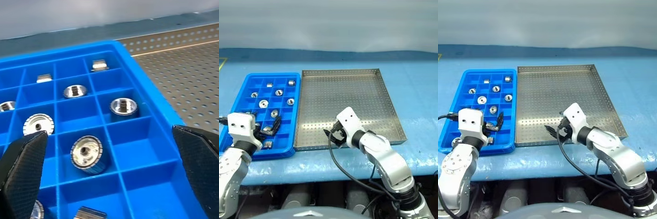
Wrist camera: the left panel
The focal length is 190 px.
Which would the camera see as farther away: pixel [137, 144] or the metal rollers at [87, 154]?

pixel [137, 144]

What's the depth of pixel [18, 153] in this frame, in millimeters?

70 millimeters

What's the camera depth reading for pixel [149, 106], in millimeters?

201 millimeters

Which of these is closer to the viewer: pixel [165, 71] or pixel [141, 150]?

pixel [141, 150]

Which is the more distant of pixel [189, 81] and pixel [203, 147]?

pixel [189, 81]

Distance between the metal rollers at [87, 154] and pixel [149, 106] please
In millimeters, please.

80 millimeters

